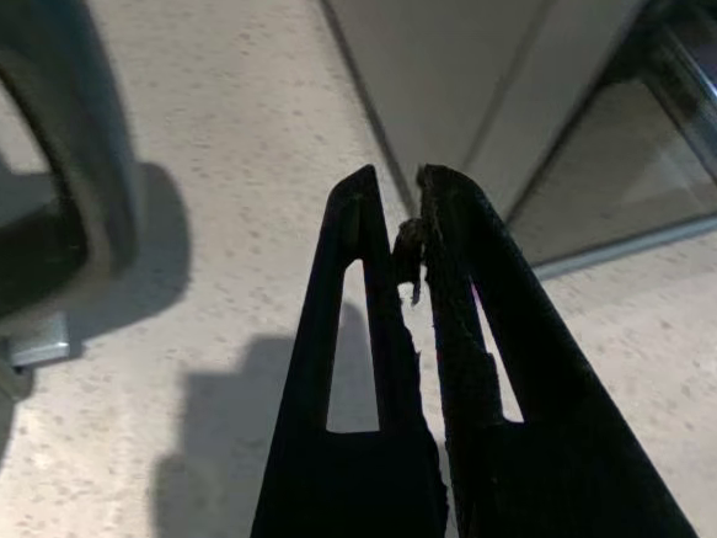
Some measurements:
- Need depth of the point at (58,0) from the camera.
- Around 0.123 m
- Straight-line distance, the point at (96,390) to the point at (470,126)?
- Around 0.156 m
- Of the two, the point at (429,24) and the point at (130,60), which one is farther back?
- The point at (130,60)
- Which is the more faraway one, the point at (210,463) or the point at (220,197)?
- The point at (220,197)
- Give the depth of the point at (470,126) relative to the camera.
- Around 0.246 m
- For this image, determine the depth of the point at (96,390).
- Around 0.278 m
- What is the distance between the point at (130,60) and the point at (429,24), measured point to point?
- Around 0.155 m
